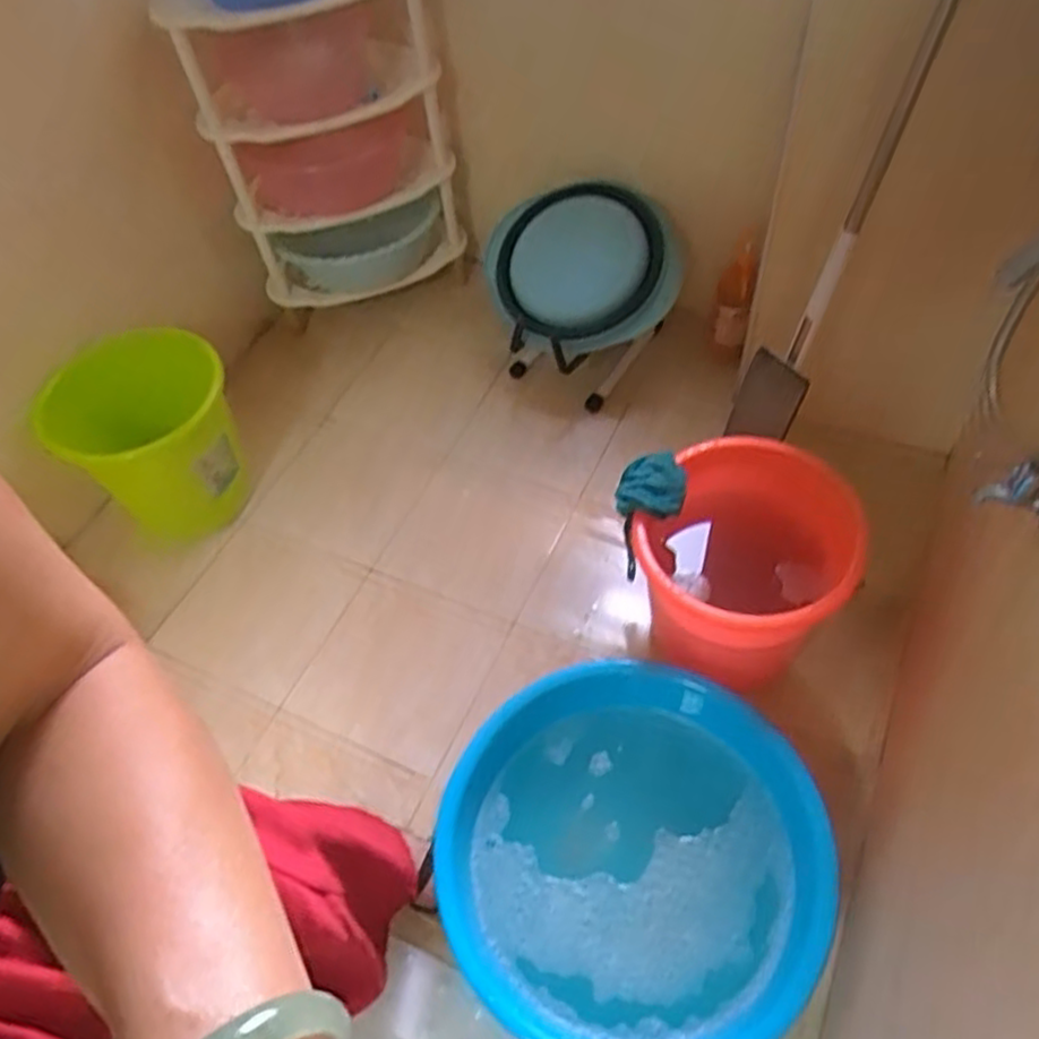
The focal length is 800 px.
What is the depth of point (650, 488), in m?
1.127
